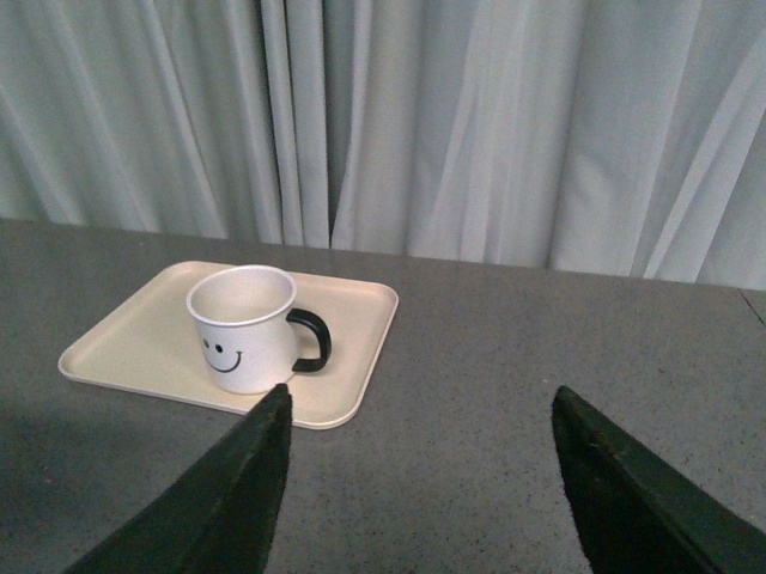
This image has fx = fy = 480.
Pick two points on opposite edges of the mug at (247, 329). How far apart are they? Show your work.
Actual span: about 9.3 cm
Edge pixels: (201, 345), (305, 310)
Apparent span = sqrt((305 - 201)^2 + (345 - 310)^2) = 110 px
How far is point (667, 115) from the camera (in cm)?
47.3
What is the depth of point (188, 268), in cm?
64.4
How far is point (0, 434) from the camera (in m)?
0.403
